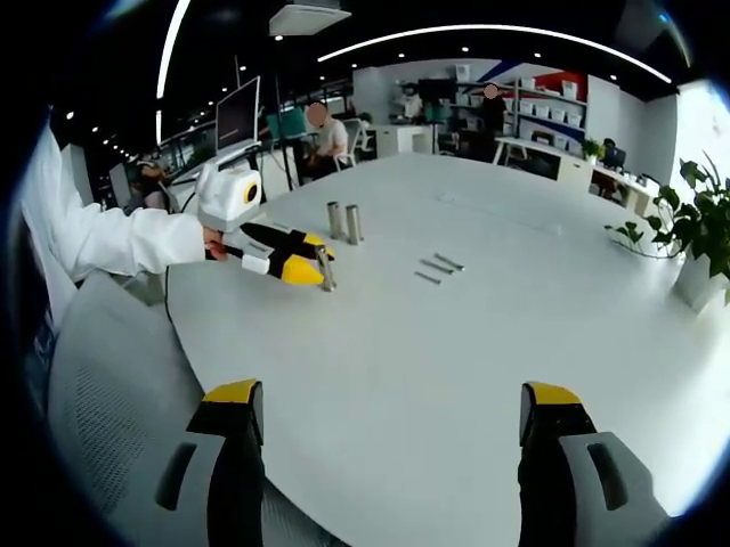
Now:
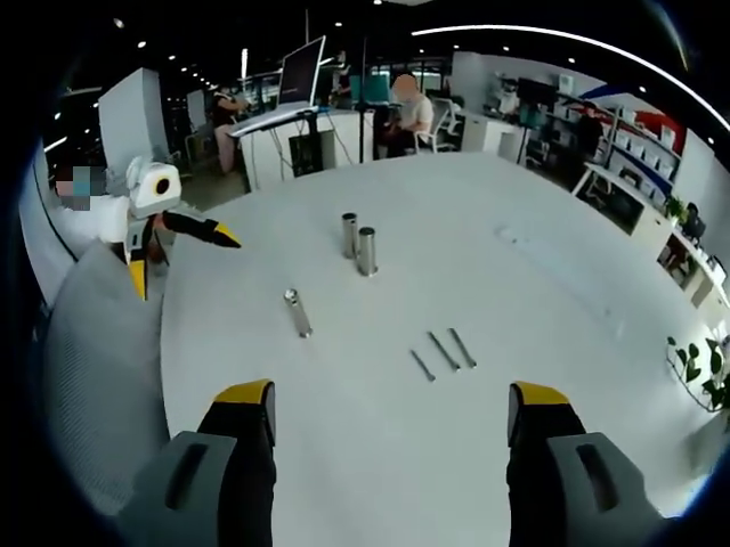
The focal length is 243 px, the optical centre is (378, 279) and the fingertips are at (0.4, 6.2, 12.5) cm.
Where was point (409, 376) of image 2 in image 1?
[419, 286]
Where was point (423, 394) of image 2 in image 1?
[433, 294]
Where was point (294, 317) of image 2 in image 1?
[323, 273]
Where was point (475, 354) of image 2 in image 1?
[459, 263]
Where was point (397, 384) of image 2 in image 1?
[415, 292]
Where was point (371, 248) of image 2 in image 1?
[356, 222]
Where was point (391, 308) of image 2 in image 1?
[386, 255]
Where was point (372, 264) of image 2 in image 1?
[359, 235]
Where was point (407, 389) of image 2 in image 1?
[421, 294]
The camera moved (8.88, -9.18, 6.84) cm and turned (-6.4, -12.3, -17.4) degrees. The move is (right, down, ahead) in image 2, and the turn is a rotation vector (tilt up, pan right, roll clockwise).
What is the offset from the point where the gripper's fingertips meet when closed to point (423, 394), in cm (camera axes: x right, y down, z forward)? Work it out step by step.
Same point in image 1: (433, 294)
Lens distortion: too large to triangulate
Depth by eye ≈ 20.6 cm
Right of the camera ≈ 4.2 cm
Down from the camera ≈ 10.8 cm
Offset = (right, down, depth) − fingertips = (4.2, 10.8, 20.6) − (0.4, 6.2, 12.5) = (3.8, 4.6, 8.1) cm
Between the fingers? no
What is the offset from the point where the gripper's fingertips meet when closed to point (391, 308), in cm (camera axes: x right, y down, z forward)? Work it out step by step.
Same point in image 1: (386, 255)
Lens distortion: small
With the camera's turn undone = (386, 255) rotated by (6.4, 12.3, 17.4) degrees = (451, 238)
Shift in y = 238 − 308 = -70 px
Pixels from centre = 238 − 279 = -41 px
Depth = (focal length × move down − pixels from centre × move ahead) / shift = (243 × (-9.18) − (-41) × 6.84) / (-70) = (-2230.74 − (-280.44)) / (-70) = -1950.3 / (-70) = 27.9 cm
Right of the camera = (x − centre x) × depth / focal length = (391 − 378) × 27.9 / 243 = 1.5 cm
Down from the camera = (y − centre y) × depth / focal length = (308 − 279) × 27.9 / 243 = 3.3 cm
Offset = (right, down, depth) − fingertips = (1.5, 3.3, 27.9) − (0.4, 6.2, 12.5) = (1.1, -2.9, 15.4) cm
Between the fingers? no
